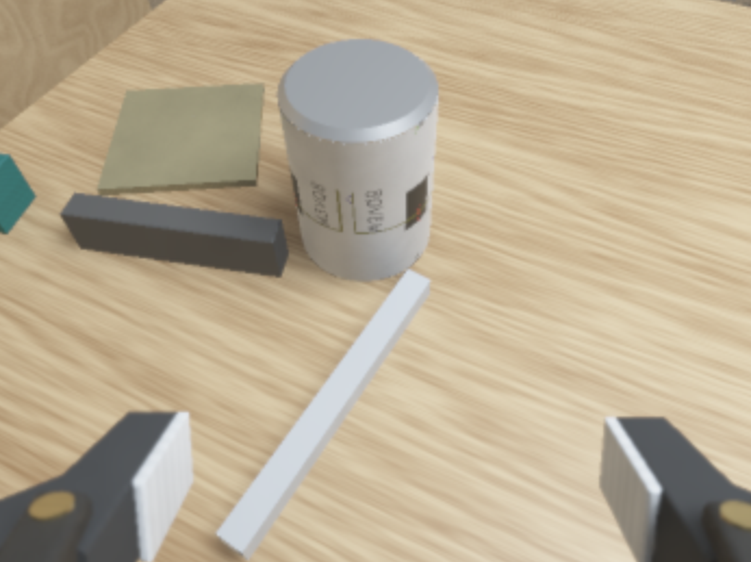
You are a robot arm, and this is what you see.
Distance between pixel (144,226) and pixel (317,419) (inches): 5.5
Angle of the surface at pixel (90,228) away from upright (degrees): 1
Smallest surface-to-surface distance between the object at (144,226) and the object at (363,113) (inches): 0.4
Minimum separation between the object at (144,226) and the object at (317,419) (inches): 2.4
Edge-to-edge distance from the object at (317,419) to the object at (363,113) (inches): 0.2
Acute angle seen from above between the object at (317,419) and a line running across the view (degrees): 58
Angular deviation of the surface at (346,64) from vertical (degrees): 90
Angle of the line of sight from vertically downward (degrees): 35
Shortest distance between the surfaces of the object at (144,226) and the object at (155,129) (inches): 1.0
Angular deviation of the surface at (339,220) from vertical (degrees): 0
